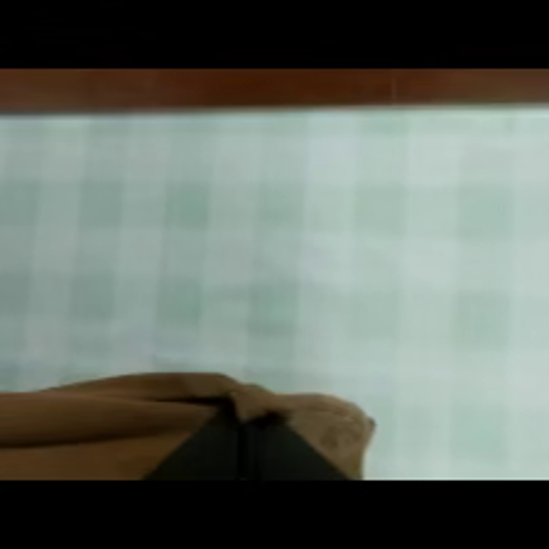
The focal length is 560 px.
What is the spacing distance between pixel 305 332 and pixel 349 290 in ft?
0.17

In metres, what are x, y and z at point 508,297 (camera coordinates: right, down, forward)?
(0.214, -0.006, 0.447)

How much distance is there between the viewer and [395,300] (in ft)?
1.50

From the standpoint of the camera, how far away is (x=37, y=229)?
0.52 m

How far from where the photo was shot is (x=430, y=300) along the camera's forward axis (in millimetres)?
454

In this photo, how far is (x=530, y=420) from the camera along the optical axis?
0.43 m

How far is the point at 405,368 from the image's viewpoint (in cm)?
44.8

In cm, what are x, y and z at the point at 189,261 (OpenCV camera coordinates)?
(-4.3, -3.9, 49.5)

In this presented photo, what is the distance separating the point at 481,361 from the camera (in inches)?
17.34

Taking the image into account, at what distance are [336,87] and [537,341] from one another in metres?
0.27

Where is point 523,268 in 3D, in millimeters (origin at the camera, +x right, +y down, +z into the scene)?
(227, -29, 449)

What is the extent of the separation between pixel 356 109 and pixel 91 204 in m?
0.25

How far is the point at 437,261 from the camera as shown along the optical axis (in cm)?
45.9

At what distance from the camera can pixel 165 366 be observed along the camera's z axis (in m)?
0.48

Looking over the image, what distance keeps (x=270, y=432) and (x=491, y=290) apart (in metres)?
0.35

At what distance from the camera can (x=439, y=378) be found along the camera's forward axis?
17.43 inches

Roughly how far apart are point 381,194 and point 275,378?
0.588 ft

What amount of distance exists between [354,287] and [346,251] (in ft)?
0.11
